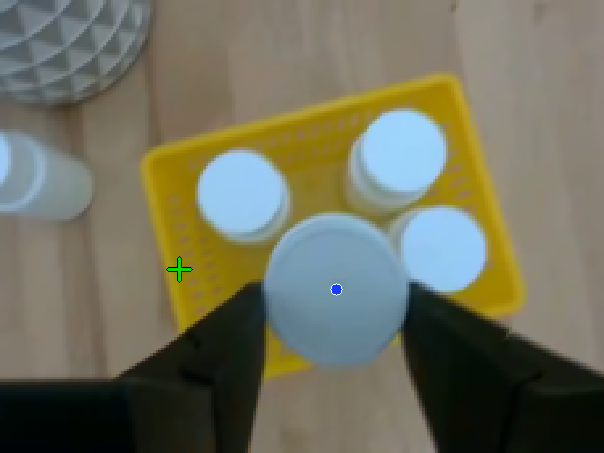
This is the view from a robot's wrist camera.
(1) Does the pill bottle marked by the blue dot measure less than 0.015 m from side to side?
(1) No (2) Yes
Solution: (1) No
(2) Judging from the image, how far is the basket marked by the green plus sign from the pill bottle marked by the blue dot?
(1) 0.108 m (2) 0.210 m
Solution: (1) 0.108 m
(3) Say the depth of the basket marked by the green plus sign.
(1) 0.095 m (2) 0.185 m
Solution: (2) 0.185 m
